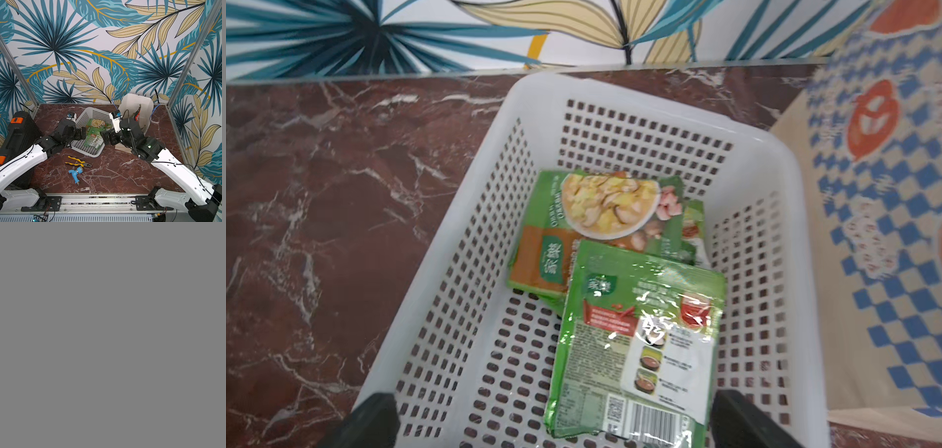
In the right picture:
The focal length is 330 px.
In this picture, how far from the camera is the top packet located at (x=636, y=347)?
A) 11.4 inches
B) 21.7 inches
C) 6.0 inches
A
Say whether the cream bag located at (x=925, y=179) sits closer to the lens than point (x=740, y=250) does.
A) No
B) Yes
B
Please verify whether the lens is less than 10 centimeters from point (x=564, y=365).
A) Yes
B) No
B
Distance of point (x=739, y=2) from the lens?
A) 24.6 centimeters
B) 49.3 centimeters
B
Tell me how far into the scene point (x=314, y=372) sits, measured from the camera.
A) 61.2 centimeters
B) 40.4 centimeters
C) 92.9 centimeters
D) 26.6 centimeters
D
